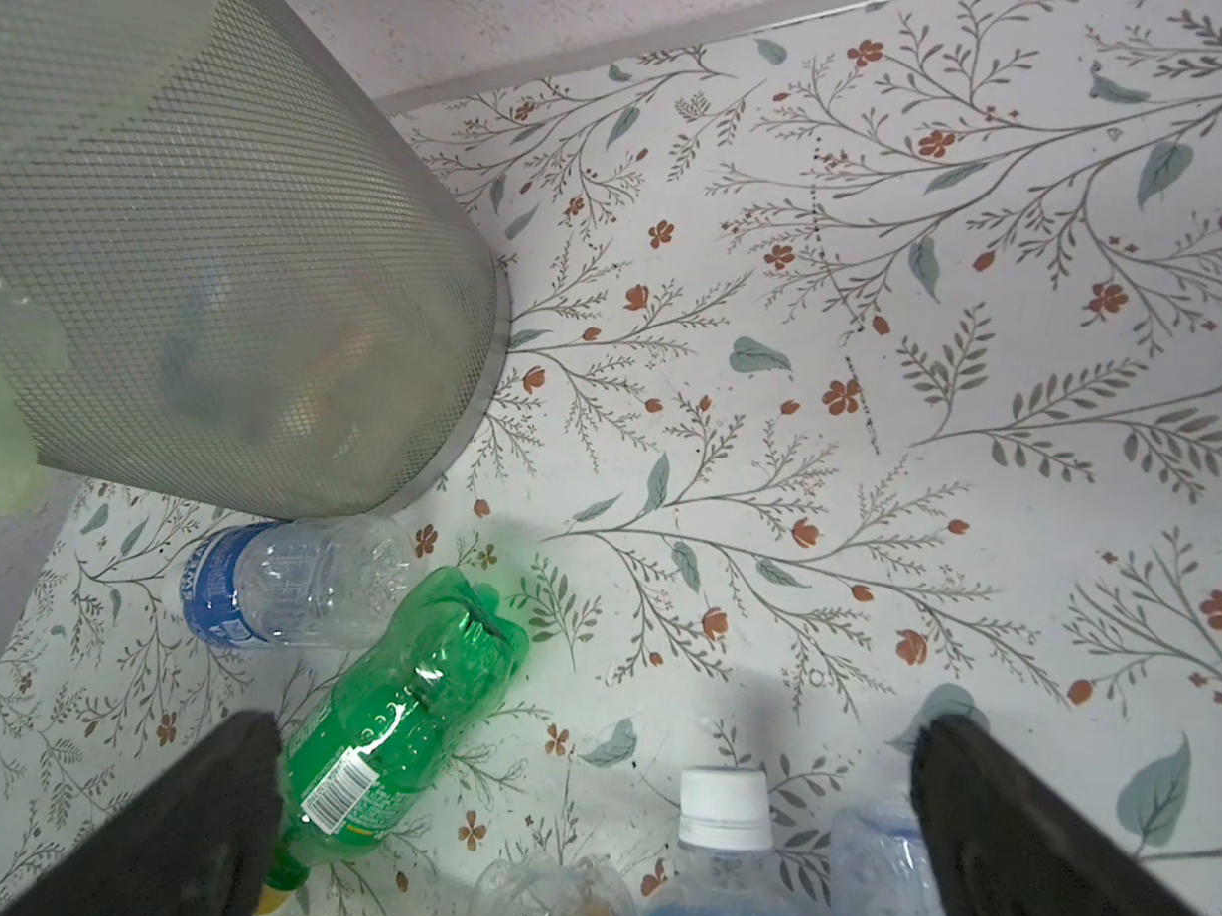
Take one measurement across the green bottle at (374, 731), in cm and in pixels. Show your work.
Physical size ≈ 5.7 cm
Edges: (330, 695), (432, 779)
Size in pixels = √((432 − 330)² + (779 − 695)²) = 132 px
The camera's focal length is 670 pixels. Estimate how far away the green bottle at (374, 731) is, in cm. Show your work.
Distance = focal length × physical size / size in pixels = 670 × 5.7 / 132 = 28.9 cm
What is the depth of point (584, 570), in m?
0.33
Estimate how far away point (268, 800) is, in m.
0.09
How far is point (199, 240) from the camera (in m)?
0.25
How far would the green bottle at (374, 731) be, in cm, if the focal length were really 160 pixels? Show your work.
Distance = focal length × physical size / size in pixels = 160 × 5.7 / 132 = 6.9 cm
